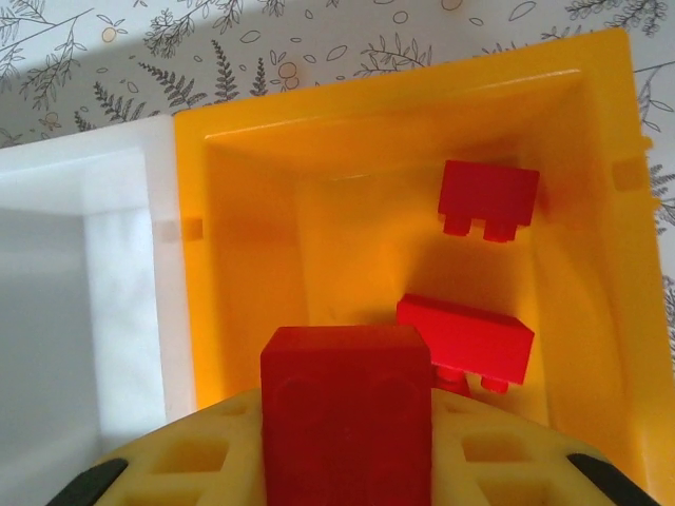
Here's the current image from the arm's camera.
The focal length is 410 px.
Question: Please report the distance between the lens and the red brick located at [348, 411]. [centimeters] Roughly is fine. Just the number.
Answer: 7

Question: Checking: how far is the orange-yellow tray located at [248, 242] from my camera right now? [centimeters] Roughly is fine. Just the number.
Answer: 14

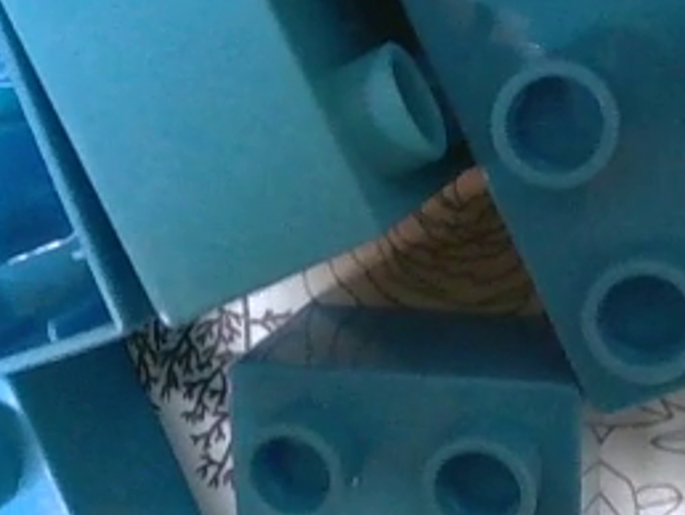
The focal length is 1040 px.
Question: Please report the distance between the lens and the surface at [245, 436]. [centimeters] Roughly is fine. Just the number.
Answer: 9

Question: Checking: how far is the surface at [463, 258] from my camera right now? [centimeters] Roughly is fine. Just the number.
Answer: 10

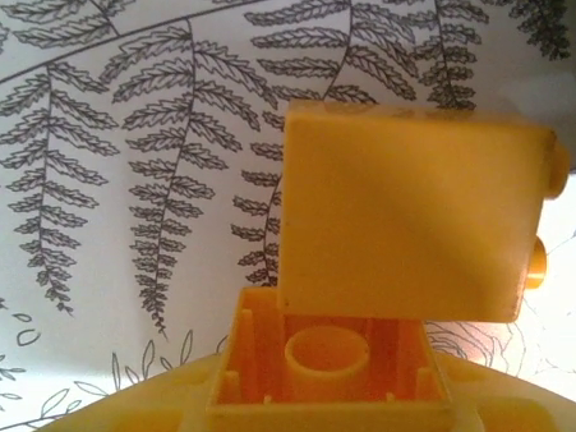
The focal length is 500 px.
Question: Please report the distance between the lens and the surface at [107, 221]. [centimeters] Roughly is fine. Just the number.
Answer: 9

Question: Checking: how far is the surface at [304, 257] from my camera right now? [centimeters] Roughly is fine. Just the number.
Answer: 7

